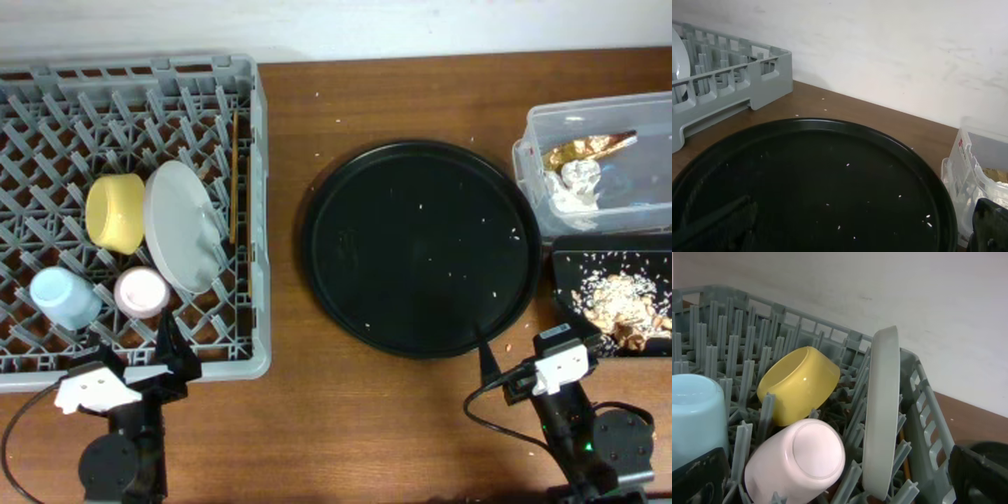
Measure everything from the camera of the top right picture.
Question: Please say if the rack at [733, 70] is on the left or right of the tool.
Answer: left

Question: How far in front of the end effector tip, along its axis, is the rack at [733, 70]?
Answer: 34.1 centimeters

